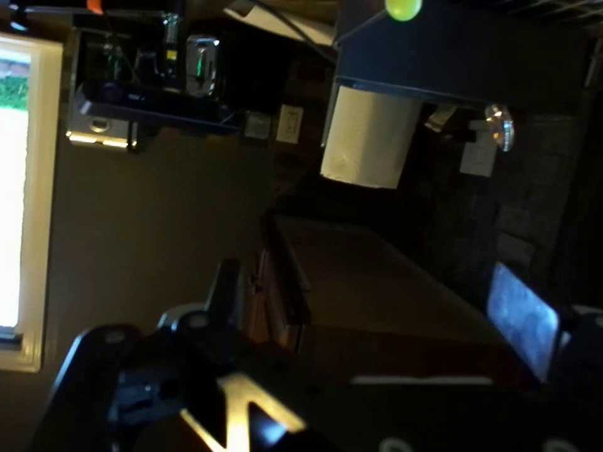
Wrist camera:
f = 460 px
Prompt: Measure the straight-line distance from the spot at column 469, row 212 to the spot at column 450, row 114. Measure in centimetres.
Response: 19.6 centimetres

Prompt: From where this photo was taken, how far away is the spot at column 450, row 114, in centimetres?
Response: 88.7 centimetres

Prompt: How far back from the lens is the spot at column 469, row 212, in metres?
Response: 0.930 metres

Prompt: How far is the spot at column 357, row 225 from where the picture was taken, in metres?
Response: 1.561 metres

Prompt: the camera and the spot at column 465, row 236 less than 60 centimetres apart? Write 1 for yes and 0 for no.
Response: 0

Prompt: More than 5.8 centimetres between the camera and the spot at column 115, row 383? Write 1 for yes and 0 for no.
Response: 1

